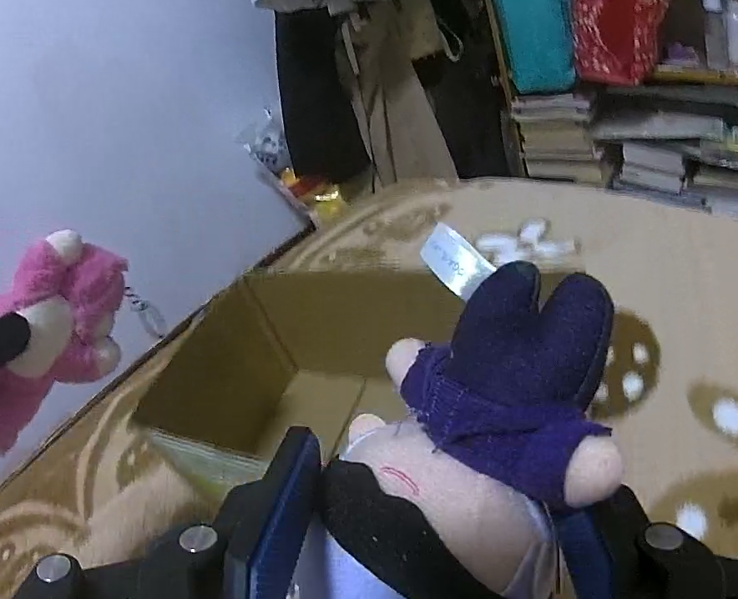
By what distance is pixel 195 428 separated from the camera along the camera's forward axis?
1.086 feet

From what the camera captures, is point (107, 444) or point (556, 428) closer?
point (556, 428)

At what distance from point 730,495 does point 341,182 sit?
1180 mm

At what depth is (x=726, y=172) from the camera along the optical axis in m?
0.930

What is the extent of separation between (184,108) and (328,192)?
446 millimetres

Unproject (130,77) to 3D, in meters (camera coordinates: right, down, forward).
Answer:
(-0.600, -0.540, 1.089)

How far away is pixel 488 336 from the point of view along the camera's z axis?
106 millimetres

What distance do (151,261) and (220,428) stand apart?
103.0cm

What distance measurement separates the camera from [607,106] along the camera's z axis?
3.487ft

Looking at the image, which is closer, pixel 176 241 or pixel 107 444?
pixel 107 444

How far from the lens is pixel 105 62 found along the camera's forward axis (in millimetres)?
1037

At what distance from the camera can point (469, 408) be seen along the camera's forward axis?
9.8cm

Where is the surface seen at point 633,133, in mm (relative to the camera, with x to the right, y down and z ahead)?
(588, -383, 1011)

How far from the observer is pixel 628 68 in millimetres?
869

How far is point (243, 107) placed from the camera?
1.306 m

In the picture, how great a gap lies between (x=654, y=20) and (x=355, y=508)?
3.494 feet

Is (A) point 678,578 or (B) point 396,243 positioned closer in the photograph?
(A) point 678,578
